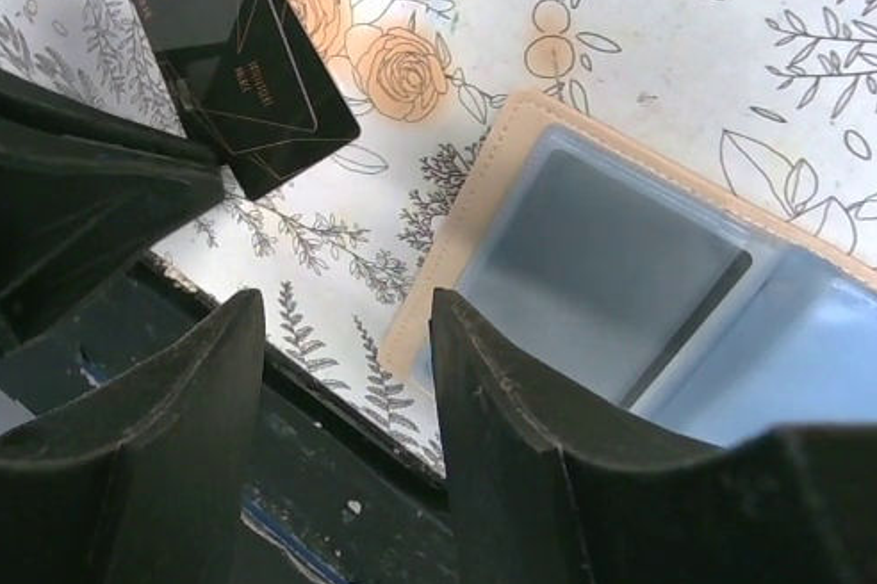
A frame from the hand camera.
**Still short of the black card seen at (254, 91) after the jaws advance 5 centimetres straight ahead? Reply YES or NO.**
YES

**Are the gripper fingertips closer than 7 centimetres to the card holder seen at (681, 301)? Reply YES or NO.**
NO

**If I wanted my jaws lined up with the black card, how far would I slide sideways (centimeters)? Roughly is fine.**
3 centimetres to the left, more or less.

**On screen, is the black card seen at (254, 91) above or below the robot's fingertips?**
The black card seen at (254, 91) appears above the robot's fingertips in the photo.

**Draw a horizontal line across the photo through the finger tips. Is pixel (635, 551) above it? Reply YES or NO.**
NO.

